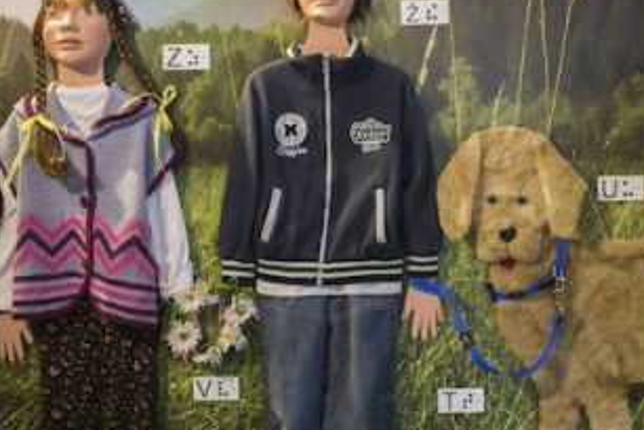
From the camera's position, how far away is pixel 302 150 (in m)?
2.44

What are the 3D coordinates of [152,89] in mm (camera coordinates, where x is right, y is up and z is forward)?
(-423, 317, 2586)

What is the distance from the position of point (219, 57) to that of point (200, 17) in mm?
110

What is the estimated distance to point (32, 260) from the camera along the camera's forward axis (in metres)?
2.56

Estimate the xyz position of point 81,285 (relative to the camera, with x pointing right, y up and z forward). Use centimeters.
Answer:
(-59, -18, 255)

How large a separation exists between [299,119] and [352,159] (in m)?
0.16

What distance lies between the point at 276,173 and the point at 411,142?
34cm

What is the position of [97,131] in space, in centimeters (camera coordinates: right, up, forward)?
(-55, 21, 255)

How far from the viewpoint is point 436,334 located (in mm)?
2482

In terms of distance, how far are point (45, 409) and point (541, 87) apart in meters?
1.50

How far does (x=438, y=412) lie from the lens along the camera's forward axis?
2.50 metres

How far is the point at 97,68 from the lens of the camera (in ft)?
8.46

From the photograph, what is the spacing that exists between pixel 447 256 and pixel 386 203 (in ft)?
0.73

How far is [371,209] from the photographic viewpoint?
94.8 inches

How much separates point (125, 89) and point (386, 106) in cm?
68

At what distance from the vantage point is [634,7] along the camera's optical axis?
2.41 m

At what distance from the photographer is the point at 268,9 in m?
2.55

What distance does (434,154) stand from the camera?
249 centimetres
